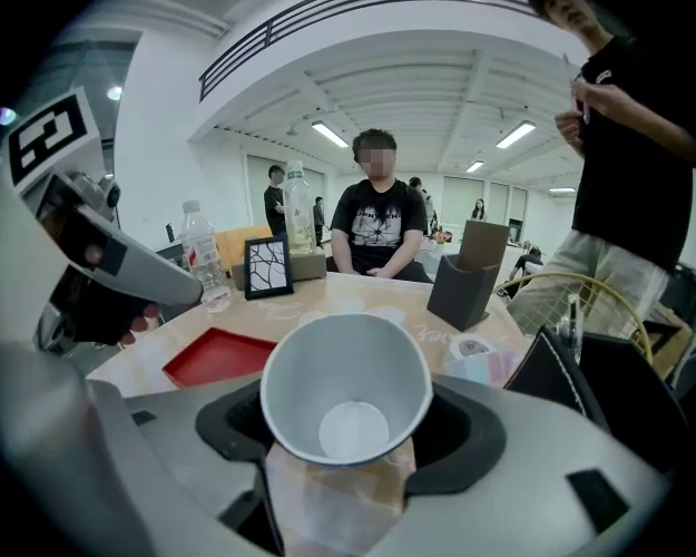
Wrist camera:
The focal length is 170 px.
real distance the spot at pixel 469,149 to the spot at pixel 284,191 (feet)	16.1
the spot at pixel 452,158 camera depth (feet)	12.0
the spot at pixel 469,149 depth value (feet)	9.7
